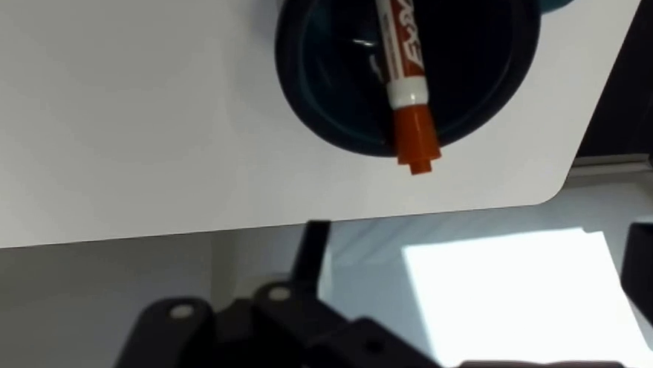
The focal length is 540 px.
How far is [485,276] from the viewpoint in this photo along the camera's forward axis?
107.5cm

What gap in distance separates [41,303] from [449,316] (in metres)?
0.768

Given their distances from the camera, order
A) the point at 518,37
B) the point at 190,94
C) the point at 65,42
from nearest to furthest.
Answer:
the point at 518,37, the point at 65,42, the point at 190,94

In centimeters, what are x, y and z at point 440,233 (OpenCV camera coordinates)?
(24.6, 10.7, 115.2)

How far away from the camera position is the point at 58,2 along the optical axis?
26.0cm

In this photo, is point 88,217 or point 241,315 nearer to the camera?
point 241,315

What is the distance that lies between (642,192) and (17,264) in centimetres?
135.7

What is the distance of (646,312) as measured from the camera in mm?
138

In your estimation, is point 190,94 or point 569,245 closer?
point 190,94

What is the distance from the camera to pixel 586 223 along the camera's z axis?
1163 mm

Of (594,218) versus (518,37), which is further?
(594,218)

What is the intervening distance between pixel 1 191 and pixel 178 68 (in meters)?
0.135

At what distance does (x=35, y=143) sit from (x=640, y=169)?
1341 mm

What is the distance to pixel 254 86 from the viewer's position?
300mm

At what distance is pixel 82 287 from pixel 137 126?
35.26 inches

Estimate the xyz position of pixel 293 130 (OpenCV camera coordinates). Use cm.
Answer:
(-1.9, -3.2, 32.3)

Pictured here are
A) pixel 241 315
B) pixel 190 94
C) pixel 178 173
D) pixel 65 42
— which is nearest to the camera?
pixel 241 315

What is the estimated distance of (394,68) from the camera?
0.215m

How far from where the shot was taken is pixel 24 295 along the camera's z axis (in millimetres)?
1087

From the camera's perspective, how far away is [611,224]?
1.158 metres

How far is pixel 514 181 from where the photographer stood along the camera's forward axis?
37.3 cm

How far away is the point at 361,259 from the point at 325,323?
1.023 m

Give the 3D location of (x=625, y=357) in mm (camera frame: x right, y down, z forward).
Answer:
(542, 314, 950)
